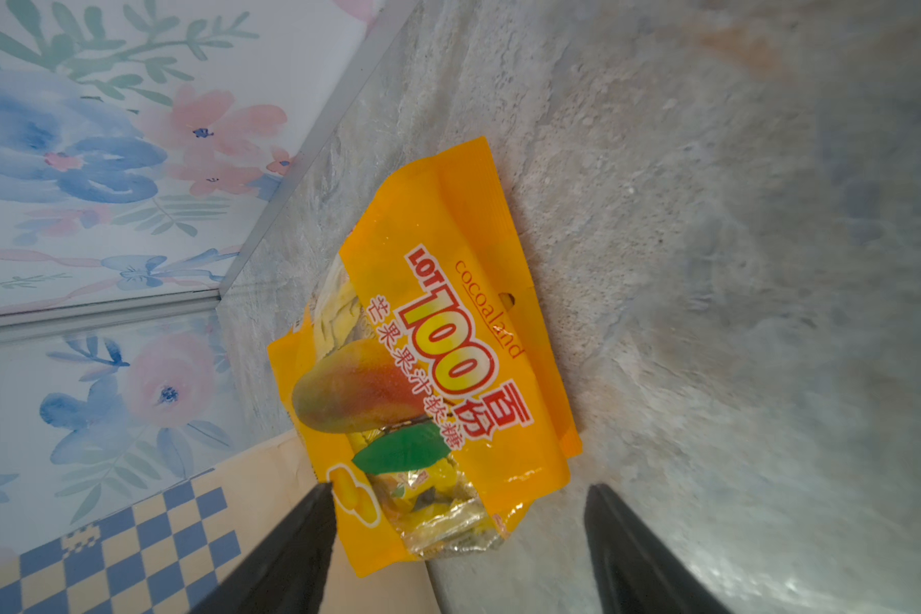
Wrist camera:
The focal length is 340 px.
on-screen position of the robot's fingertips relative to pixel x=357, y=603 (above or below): above
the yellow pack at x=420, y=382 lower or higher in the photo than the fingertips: higher
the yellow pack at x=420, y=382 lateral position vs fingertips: 2.0 centimetres to the left
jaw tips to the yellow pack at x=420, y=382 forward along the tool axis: 5.4 centimetres
